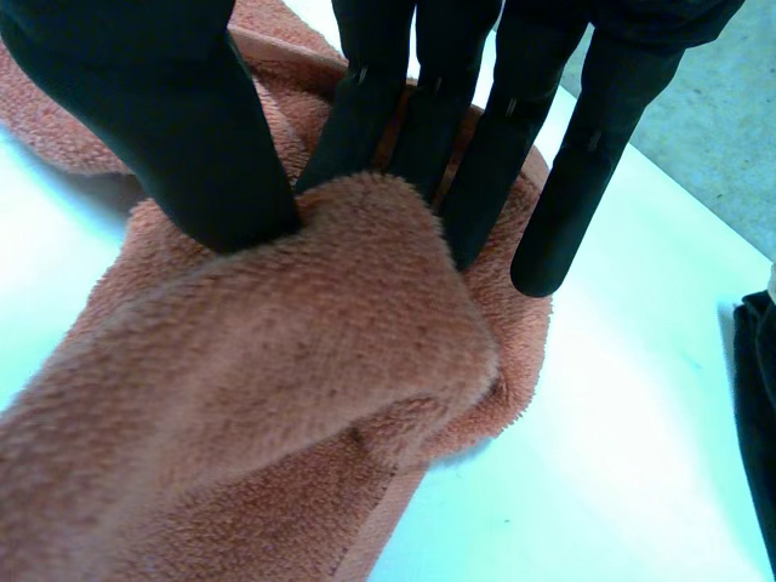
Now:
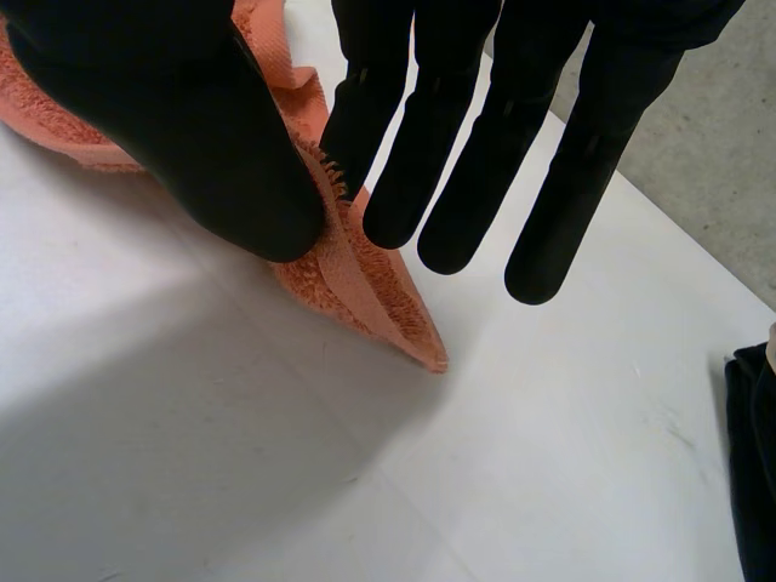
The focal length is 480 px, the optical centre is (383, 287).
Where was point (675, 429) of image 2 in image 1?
[685, 353]
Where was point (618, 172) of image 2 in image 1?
[632, 146]
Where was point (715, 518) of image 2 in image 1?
[720, 422]
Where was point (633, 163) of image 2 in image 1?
[646, 136]
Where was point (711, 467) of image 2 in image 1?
[717, 385]
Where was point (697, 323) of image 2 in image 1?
[708, 275]
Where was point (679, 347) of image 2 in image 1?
[690, 292]
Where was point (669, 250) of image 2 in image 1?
[682, 215]
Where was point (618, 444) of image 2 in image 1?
[633, 358]
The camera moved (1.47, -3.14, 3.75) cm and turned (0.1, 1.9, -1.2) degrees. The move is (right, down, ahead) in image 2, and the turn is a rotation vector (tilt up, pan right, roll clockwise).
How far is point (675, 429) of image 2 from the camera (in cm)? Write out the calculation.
Same point in image 1: (685, 353)
Lens distortion: small
Without the rotation = (685, 353) rotated by (-0.1, -1.9, 1.2) degrees = (662, 359)
Parallax in y = 359 - 429 = -70 px
Pixels from centre = 359 - 287 = 72 px
Depth = (focal length * move down - pixels from centre * move ahead) / parallax = (480 * (-3.14) - 72 * 3.75) / (-70) = (-1507.2 - 270) / (-70) = -1777.2 / (-70) = 25.4 cm
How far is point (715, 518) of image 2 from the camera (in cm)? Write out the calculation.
Same point in image 1: (720, 422)
Lens distortion: small
Without the rotation = (720, 422) rotated by (-0.1, -1.9, 1.2) degrees = (694, 427)
Parallax in y = 427 - 518 = -91 px
Pixels from centre = 427 - 287 = 140 px
Depth = (focal length * move down - pixels from centre * move ahead) / parallax = (480 * (-3.14) - 140 * 3.75) / (-91) = (-1507.2 - 525) / (-91) = -2032.2 / (-91) = 22.3 cm
